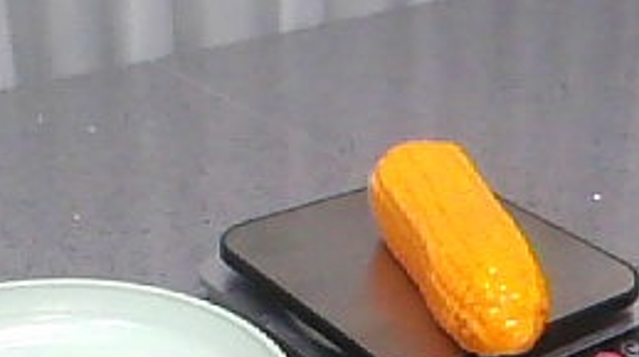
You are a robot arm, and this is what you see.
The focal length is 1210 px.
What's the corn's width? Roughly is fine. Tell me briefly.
Best guess: 4 cm.

